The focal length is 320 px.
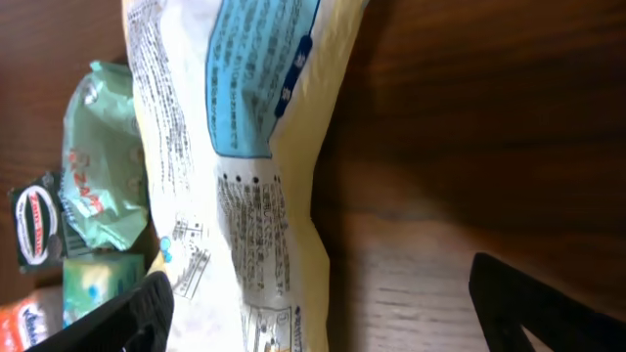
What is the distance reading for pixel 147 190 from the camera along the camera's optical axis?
0.180 metres

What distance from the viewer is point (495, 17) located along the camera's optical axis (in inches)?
4.59

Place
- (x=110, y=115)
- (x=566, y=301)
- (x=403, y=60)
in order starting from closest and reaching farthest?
(x=566, y=301)
(x=403, y=60)
(x=110, y=115)

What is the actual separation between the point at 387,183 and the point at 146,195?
13.4 centimetres

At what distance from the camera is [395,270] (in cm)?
13.4

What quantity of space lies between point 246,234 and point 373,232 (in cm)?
6.2

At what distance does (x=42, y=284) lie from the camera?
26.9 centimetres

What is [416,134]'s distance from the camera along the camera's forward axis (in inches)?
5.10

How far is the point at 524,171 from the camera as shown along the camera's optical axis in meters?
0.113

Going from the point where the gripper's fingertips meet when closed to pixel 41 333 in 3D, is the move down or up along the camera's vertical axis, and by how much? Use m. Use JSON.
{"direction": "down", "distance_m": 0.074}

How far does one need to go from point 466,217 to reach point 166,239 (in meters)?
0.130

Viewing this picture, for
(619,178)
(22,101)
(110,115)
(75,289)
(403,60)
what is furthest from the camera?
(22,101)

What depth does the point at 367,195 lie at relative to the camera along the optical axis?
0.457 ft

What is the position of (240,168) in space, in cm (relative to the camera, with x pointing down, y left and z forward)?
(-0.2, 2.1, 9.4)

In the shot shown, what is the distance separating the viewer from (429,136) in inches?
5.01

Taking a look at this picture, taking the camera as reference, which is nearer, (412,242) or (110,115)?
(412,242)

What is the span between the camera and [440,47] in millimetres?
125

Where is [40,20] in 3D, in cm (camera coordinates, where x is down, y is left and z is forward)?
(-13.2, 23.0, 26.8)

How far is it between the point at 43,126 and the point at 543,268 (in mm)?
355

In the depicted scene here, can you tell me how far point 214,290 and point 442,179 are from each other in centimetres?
10.3

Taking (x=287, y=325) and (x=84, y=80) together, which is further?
(x=84, y=80)

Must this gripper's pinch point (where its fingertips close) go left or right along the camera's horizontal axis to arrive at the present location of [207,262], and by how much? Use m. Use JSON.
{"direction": "left", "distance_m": 0.044}

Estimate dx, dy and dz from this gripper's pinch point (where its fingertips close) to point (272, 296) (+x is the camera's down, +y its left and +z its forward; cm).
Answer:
(0.4, 1.2, 0.6)

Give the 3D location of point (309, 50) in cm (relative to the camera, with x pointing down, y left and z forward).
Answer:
(-3.9, 0.0, 9.9)

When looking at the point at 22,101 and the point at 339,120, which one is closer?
the point at 339,120

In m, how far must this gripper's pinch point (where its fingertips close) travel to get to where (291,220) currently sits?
0.024
